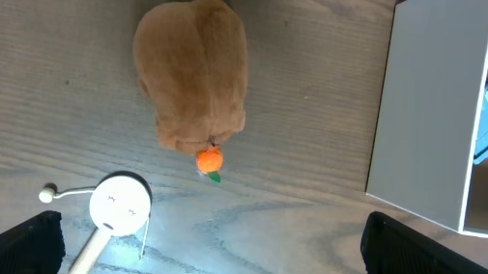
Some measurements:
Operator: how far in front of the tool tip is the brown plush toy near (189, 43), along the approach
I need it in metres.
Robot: 0.126 metres
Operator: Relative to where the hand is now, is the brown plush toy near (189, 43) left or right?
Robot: left
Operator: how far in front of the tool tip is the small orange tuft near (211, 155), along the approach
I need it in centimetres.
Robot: 12.7 centimetres
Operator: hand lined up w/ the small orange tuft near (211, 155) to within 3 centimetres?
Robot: no
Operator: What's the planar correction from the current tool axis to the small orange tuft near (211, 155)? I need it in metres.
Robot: 0.002 metres to the right and 0.056 metres down
